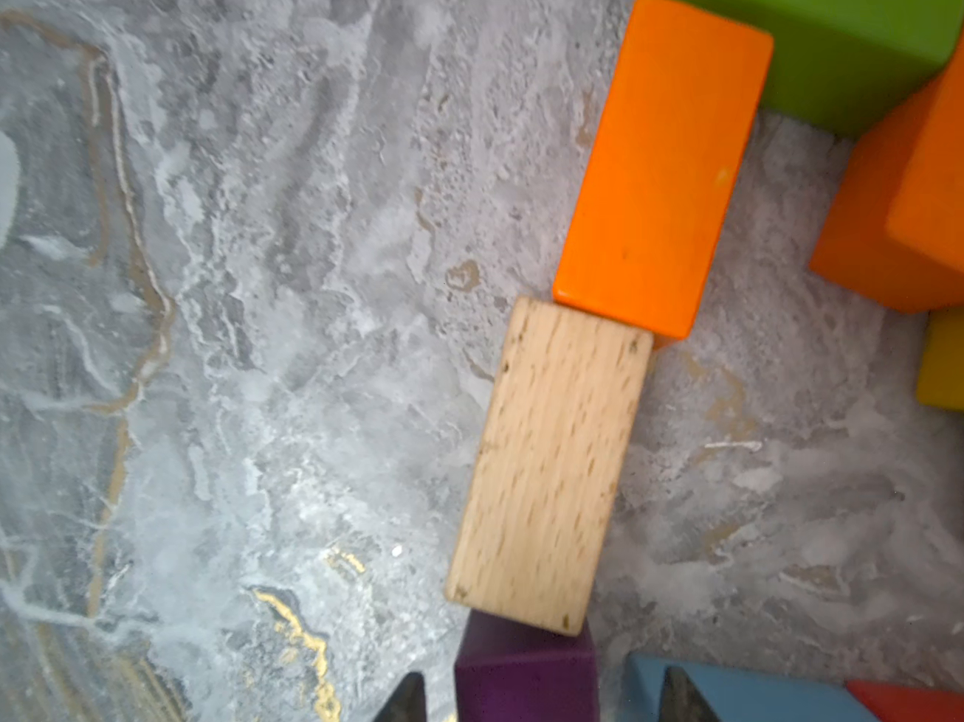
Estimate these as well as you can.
- width across the plain tan block at (569, 379) (millimeters): 28
- the plain tan block at (569, 379) to the purple cube at (525, 671) straight line (millimeters): 54
